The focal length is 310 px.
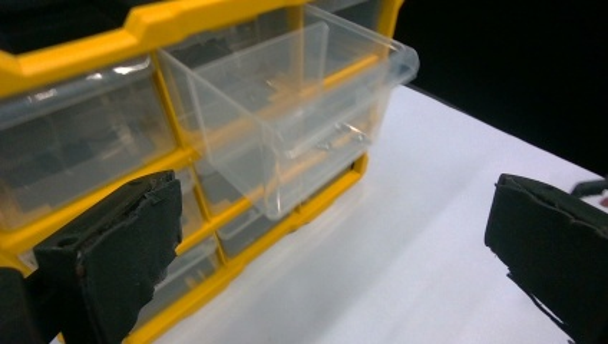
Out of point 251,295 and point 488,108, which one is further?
point 488,108

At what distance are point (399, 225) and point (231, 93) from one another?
331 mm

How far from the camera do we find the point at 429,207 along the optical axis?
0.477 m

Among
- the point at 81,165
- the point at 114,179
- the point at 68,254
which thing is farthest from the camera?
the point at 114,179

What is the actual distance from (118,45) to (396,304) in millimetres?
373

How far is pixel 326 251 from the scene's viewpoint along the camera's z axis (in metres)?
0.419

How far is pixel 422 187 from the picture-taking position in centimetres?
50.4

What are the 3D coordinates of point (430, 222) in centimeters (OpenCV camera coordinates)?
(18.6, 7.4, 45.6)

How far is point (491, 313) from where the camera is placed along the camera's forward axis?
36.9 centimetres

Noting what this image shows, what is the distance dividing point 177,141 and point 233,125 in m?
0.085

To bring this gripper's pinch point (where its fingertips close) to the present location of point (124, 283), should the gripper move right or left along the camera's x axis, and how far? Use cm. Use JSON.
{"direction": "left", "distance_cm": 4.7}

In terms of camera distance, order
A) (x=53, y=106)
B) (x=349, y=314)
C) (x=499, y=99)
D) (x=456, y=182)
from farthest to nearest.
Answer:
1. (x=499, y=99)
2. (x=456, y=182)
3. (x=349, y=314)
4. (x=53, y=106)

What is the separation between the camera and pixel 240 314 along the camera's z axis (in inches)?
14.13

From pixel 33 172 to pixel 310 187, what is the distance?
0.539ft

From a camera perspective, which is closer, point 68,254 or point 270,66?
point 68,254

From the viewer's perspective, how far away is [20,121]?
0.154 m

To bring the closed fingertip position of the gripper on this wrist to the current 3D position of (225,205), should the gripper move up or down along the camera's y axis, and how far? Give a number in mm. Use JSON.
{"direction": "down", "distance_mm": 26}

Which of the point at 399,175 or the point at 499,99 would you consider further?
the point at 499,99

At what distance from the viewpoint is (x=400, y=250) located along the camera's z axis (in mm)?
423

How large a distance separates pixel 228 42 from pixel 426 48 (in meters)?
1.569

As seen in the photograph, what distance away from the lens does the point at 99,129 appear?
18.9 cm

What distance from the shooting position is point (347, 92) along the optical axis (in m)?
0.163

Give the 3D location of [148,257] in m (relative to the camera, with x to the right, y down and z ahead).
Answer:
(-0.037, 0.020, 0.073)

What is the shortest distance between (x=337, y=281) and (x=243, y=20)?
0.309 meters

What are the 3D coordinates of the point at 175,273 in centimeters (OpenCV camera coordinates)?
(-12.7, 10.0, 30.7)

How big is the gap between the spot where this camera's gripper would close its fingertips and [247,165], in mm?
82

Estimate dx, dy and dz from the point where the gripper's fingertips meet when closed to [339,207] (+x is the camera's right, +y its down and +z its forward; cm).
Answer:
(4.3, 4.5, 35.8)
